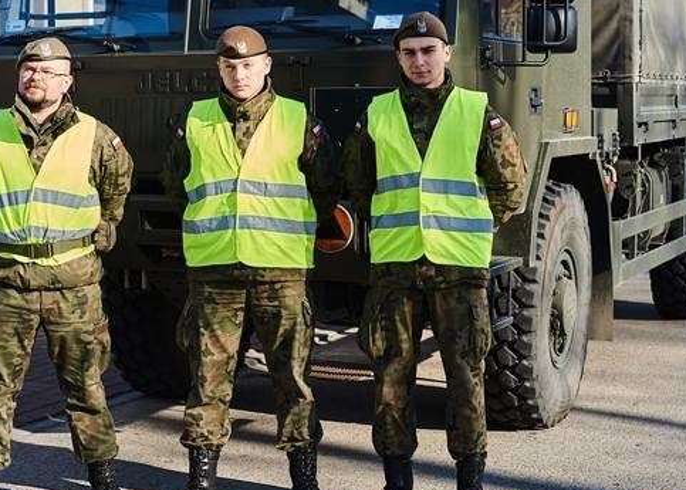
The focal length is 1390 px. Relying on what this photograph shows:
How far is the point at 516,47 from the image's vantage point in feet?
19.9

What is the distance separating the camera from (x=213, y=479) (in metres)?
5.33

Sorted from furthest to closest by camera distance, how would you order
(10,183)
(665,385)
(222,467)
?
(665,385) > (222,467) > (10,183)

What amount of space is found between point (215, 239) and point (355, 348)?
1600 mm

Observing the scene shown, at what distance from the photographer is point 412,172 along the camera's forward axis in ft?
17.1

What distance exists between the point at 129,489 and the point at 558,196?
2.46m

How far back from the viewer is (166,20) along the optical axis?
6.18m

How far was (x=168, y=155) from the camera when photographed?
5526mm

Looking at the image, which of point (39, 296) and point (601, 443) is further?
point (601, 443)

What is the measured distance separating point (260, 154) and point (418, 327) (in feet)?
2.94

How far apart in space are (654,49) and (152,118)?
3426mm

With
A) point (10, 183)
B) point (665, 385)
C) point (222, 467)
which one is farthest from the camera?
point (665, 385)

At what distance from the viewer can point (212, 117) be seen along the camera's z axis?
5.32m

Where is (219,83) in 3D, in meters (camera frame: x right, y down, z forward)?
(-0.53, -0.69, 5.93)

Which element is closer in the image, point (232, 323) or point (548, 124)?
point (232, 323)

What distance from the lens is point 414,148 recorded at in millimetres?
5197

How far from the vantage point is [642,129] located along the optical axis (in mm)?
7931

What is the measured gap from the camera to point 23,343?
5.22 metres

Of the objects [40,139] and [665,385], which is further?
[665,385]

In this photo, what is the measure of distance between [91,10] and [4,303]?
1.77 metres

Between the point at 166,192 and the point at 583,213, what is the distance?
2.43 metres

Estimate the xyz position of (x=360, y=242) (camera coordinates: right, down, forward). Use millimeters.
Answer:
(71, -12, 5813)

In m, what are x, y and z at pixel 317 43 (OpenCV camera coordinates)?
(-0.11, -0.85, 5.82)
